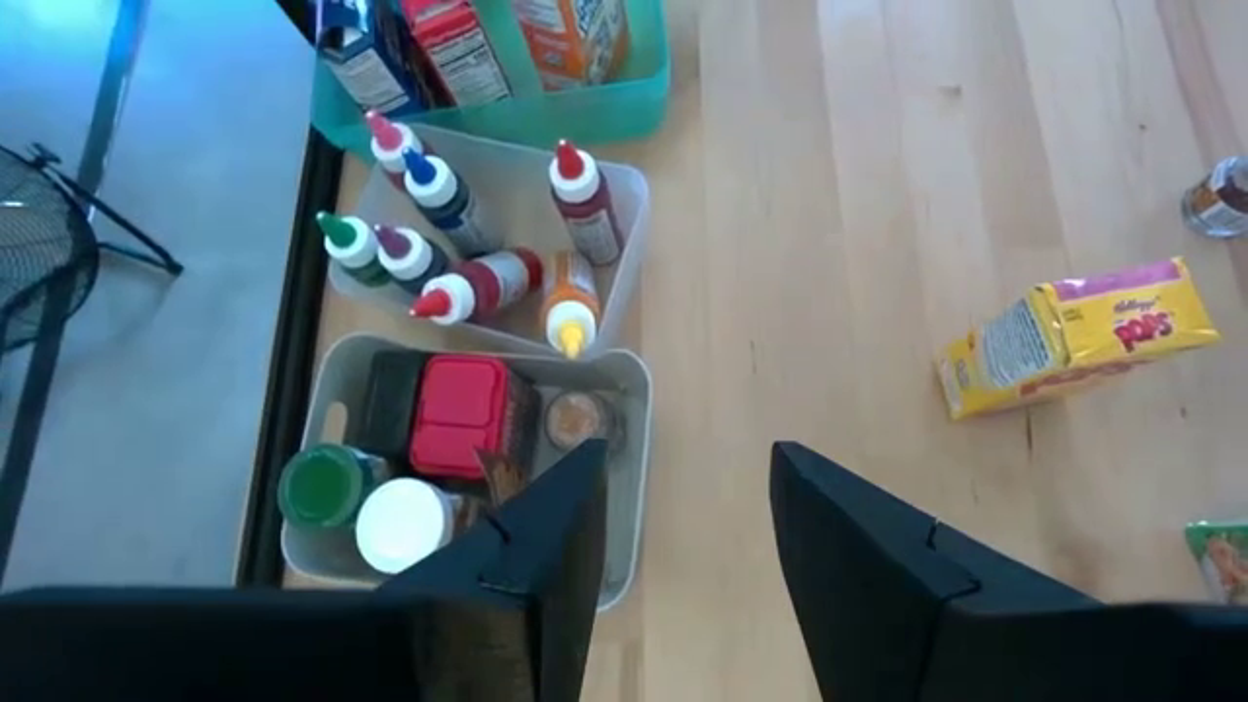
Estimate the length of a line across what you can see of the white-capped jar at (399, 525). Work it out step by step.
True span ≈ 4.9 cm
Edges: (361, 556), (443, 490)
Apparent span = √((443 - 361)² + (556 - 490)²) = 105 px
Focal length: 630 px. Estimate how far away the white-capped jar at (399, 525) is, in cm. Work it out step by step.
Distance from the camera = focal length × true span / apparent span = 630 × 4.9 / 105 = 29.4 cm
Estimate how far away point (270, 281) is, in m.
1.469
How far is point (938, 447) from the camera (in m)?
0.388
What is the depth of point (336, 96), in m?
0.438
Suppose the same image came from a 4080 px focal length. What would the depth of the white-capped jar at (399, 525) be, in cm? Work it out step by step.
Distance from the camera = focal length × true span / apparent span = 4080 × 4.9 / 105 = 190.4 cm
